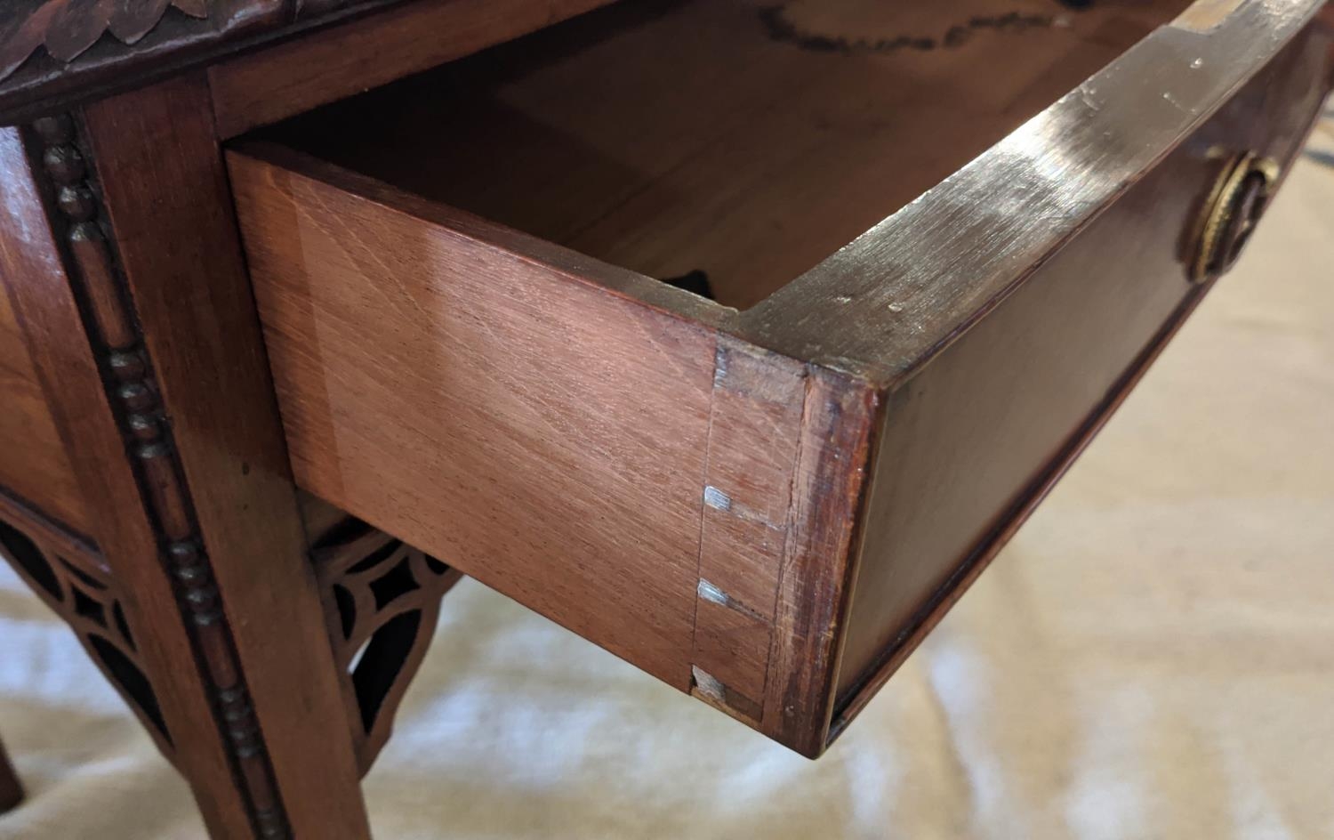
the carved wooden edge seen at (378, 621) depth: 51.6 cm.
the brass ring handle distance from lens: 51.5 cm.
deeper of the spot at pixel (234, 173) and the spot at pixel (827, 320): The spot at pixel (234, 173).
